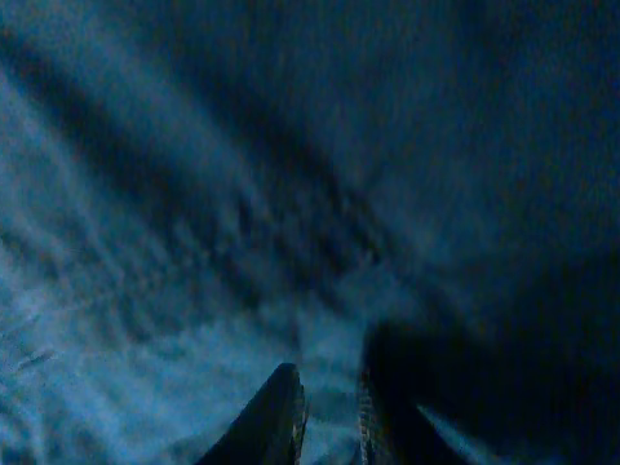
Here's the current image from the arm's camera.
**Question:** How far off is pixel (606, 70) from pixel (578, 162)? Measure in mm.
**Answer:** Approx. 15 millimeters

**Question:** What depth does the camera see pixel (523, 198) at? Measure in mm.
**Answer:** Approx. 74 millimeters

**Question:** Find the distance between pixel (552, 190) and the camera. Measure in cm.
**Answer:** Approx. 7.2 centimeters

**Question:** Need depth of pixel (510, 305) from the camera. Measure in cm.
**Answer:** Approx. 8.3 centimeters

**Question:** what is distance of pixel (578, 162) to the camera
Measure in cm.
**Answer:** Approx. 6.9 centimeters

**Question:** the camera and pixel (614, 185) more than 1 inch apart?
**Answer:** Yes

